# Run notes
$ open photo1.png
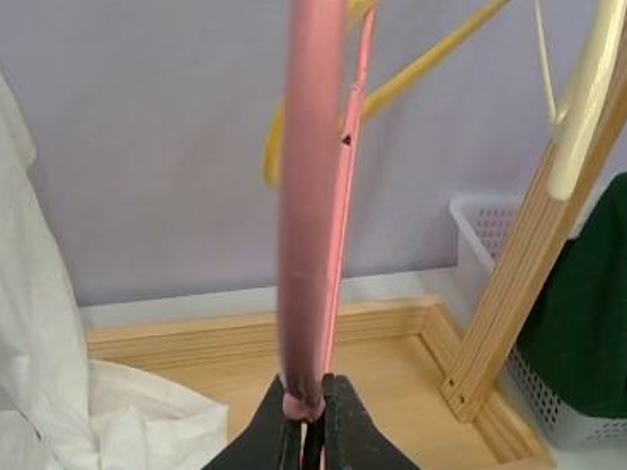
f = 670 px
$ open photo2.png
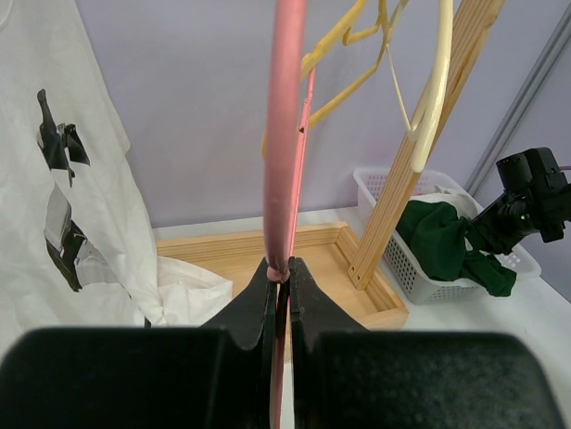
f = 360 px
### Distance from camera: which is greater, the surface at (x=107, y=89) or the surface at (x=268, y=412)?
The surface at (x=107, y=89).

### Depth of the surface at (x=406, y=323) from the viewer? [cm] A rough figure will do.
About 62 centimeters.

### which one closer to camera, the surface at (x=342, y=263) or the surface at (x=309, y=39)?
The surface at (x=309, y=39).

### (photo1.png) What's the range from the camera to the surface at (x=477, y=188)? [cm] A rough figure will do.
About 81 centimeters.

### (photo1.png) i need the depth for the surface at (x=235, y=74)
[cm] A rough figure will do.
About 61 centimeters.

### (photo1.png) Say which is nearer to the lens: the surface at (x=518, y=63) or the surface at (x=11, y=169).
The surface at (x=11, y=169).

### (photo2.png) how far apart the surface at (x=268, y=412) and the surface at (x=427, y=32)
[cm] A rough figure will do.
About 75 centimeters.

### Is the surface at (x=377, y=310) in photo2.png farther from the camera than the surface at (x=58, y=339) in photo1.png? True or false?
True.

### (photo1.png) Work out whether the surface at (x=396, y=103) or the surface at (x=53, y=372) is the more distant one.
The surface at (x=396, y=103).

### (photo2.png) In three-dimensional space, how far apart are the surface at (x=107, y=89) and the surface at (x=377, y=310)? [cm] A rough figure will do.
About 55 centimeters.

